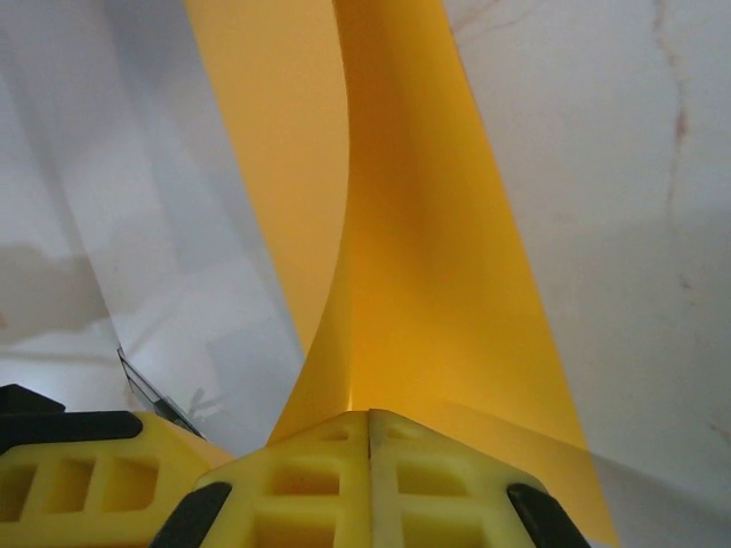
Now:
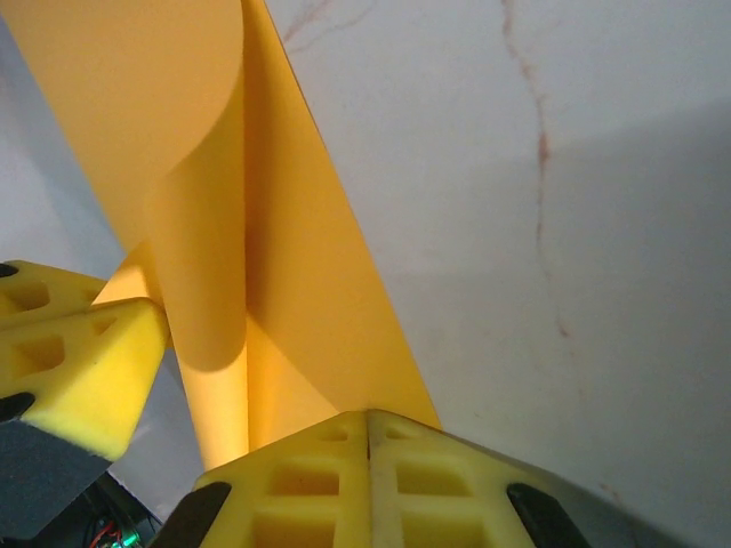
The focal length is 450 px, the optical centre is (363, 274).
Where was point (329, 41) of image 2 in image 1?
[487, 39]
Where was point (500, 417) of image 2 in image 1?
[615, 364]
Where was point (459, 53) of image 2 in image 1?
[609, 46]
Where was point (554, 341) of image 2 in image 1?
[675, 293]
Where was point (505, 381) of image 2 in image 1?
[623, 331]
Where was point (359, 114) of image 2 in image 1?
[508, 99]
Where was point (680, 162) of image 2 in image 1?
out of view
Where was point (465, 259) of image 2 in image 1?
[595, 222]
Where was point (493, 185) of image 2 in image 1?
[630, 157]
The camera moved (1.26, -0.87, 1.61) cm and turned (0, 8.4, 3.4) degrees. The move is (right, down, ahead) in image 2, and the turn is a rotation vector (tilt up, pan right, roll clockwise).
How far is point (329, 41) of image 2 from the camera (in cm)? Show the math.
Match in image 1: (487, 39)
Lens distortion: small
With the camera's turn undone = (487, 39) rotated by (0, -8.4, -3.4) degrees = (405, 40)
Shift in x = 405 - 329 = 76 px
Pixels from centre = 405 - 363 = 42 px
Depth = (focal length × move right - pixels from centre × move ahead) / shift = (450 × 1.26 - 42 × 1.61) / 76 = (567 - 67.62) / 76 = 499.38 / 76 = 6.6 cm
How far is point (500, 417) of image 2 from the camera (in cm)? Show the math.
Match in image 1: (615, 364)
Lens distortion: small
With the camera's turn undone = (615, 364) rotated by (0, -8.4, -3.4) degrees = (539, 346)
Shift in y = 346 - 417 = -71 px
Pixels from centre = 346 - 274 = 72 px
Depth = (focal length × move down - pixels from centre × move ahead) / shift = (450 × (-0.87) - 72 × 1.61) / (-71) = (-391.5 - 115.92) / (-71) = -507.42 / (-71) = 7.1 cm
